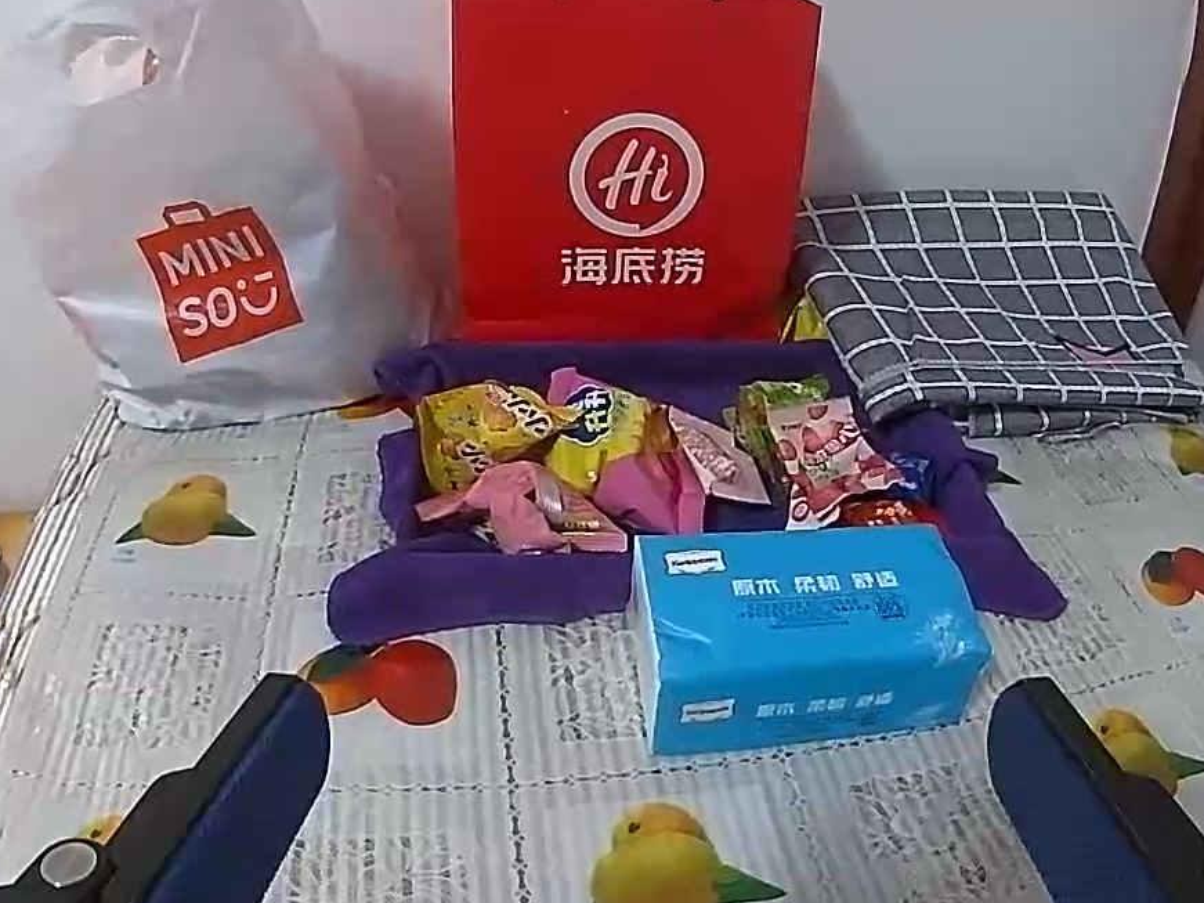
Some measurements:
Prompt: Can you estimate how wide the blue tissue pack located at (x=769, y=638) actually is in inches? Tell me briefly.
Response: Just about 3.8 in.

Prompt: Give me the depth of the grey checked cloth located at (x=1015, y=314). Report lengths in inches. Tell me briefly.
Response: Maybe 24.8 in.

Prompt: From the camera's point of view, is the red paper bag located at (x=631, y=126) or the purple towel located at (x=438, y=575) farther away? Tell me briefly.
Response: The red paper bag is the more distant one.

